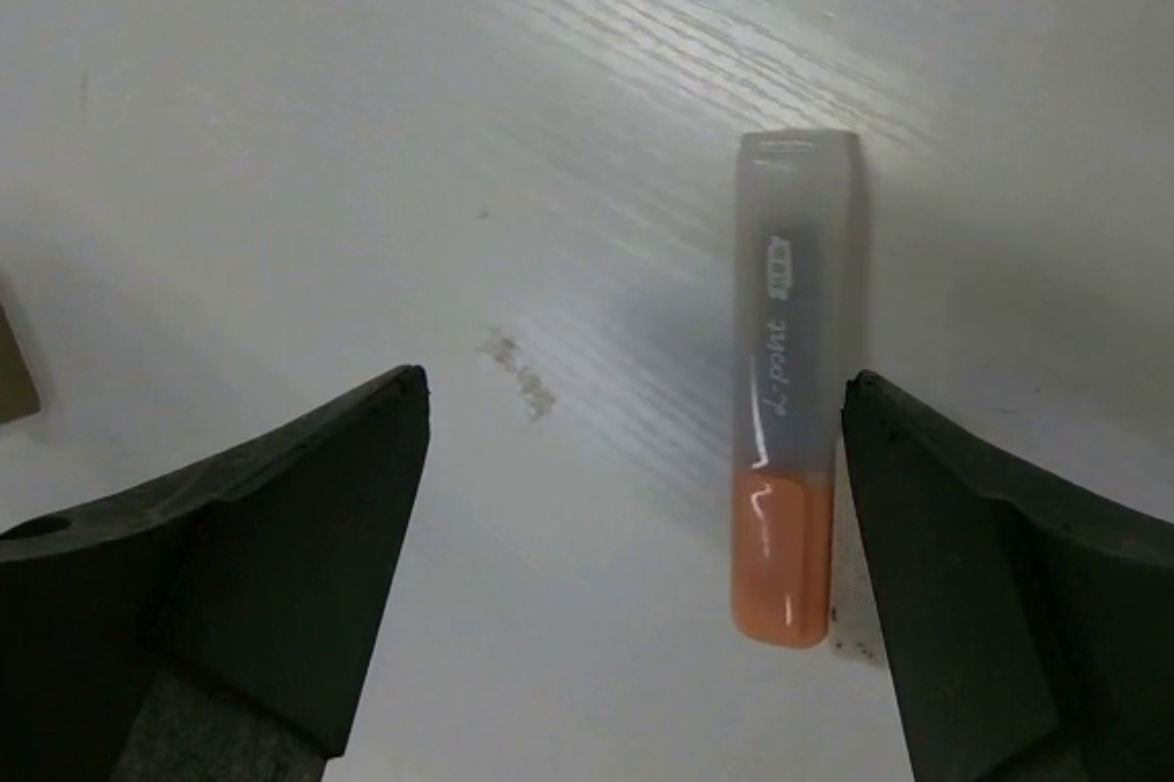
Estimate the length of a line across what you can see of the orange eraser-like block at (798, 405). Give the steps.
Real size ≈ 11.6 cm
Endpoints: (795, 647), (803, 130)
Size in pixels = √((803 − 795)² + (647 − 130)²) = 517 px
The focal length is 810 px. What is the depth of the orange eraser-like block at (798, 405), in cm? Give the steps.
Depth = focal length × real size ÷ size in pixels = 810 × 11.6 ÷ 517 = 18.2 cm
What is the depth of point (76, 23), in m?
0.248
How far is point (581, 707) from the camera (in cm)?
22.9
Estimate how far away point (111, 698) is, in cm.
6.7
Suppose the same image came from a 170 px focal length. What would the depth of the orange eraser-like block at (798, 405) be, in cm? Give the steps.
Depth = focal length × real size ÷ size in pixels = 170 × 11.6 ÷ 517 = 3.8 cm
